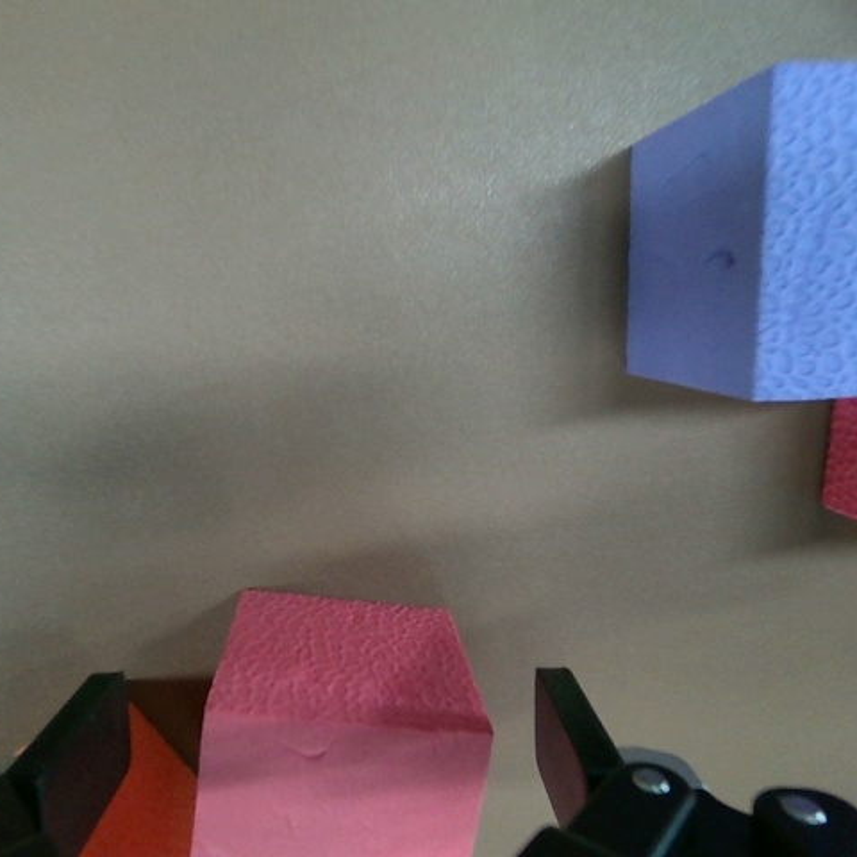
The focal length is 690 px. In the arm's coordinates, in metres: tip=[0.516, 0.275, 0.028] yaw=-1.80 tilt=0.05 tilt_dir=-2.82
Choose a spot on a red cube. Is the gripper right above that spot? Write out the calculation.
Red cube: pixel (336, 740)
Spot straight below the gripper: (332, 682)
Offset right in the picture ≈ 0.001 m
Offset up in the picture ≈ 0.003 m
Picture right, in the arm's axes = (cos(yaw), sin(yaw)) = (cos(-1.80), sin(-1.80)) = (-0.227, -0.974)
Picture up, in the arm's axes = (-sin(yaw), cos(yaw)) = (0.974, -0.227)
Move = offset right × picture right + offset up × picture up = 0.001 × (-0.227, -0.974) + 0.003 × (0.974, -0.227) = (0.003, -0.002) m
New position = tip + move = (0.516, 0.275) + (0.003, -0.002) = (0.519, 0.273) m
Length of the move = √(0.003² + (-0.002)²) = 0.004 m
Lined up (within 0.02 m)? 0.004 < 0.02, so yes
